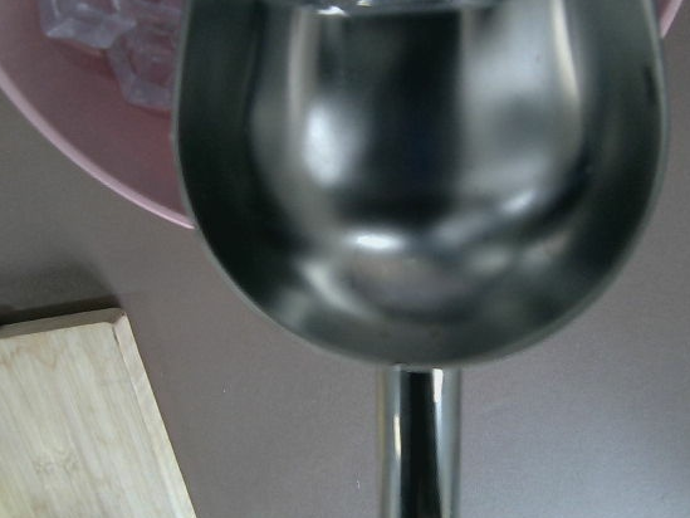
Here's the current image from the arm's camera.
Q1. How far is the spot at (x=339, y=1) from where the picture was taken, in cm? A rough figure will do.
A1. Approx. 12 cm

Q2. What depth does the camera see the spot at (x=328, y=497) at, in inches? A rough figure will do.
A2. Approx. 13 in

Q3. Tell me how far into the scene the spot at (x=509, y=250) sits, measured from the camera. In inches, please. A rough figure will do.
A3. Approx. 5 in

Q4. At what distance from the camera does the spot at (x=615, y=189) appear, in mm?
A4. Approx. 122 mm

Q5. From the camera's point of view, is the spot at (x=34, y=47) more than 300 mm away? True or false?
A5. False

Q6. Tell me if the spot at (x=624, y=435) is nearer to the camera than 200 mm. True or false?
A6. False

